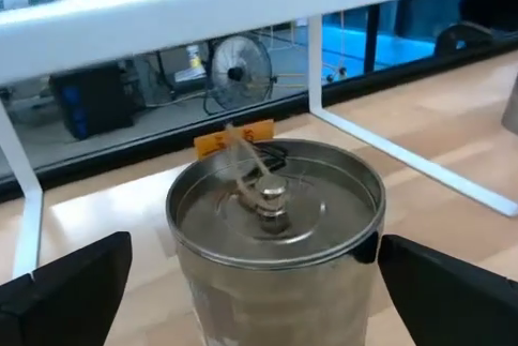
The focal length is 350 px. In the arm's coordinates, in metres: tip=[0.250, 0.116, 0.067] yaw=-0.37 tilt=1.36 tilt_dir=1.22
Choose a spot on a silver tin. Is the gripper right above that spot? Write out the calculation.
Silver tin: at (272, 249)
Where the gripper would land: (253, 248)
Offset right in the picture ≈ 0.006 m
Offset up in the picture ≈ -0.006 m
Picture right, in the arm's axes = (cos(yaw), sin(yaw)) = (cos(-0.37), sin(-0.37)) = (0.932, -0.362)
Picture up, in the arm's axes = (-sin(yaw), cos(yaw)) = (0.362, 0.932)
Move = offset right × picture right + offset up × picture up = 0.006 × (0.932, -0.362) + (-0.006) × (0.362, 0.932) = (0.003, -0.008) m
New position = tip + move = (0.250, 0.116) + (0.003, -0.008) = (0.253, 0.108) m
Distance to move = √(0.003² + (-0.008)²) = 0.009 m
Lined up (within 0.02 m)? 0.009 < 0.02, so yes
